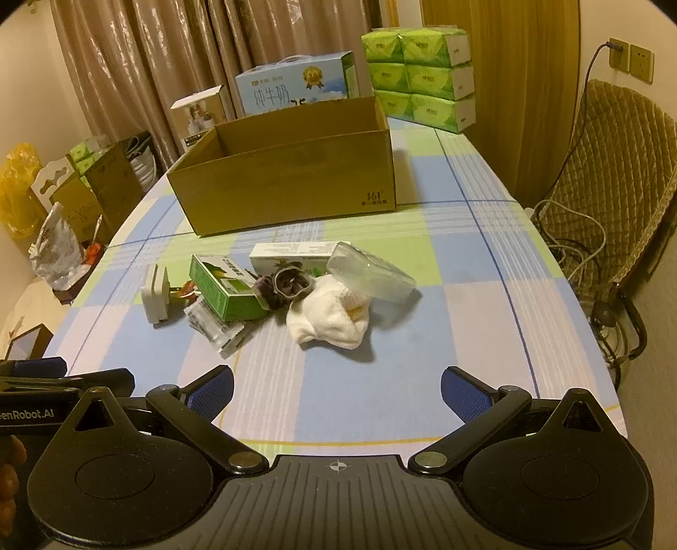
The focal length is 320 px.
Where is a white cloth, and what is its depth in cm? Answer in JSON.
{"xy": [332, 314], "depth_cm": 27.4}
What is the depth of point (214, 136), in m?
0.535
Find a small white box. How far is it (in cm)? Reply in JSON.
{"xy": [311, 257], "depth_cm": 35.8}
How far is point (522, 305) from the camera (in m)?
0.303
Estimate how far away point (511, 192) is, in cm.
90.7
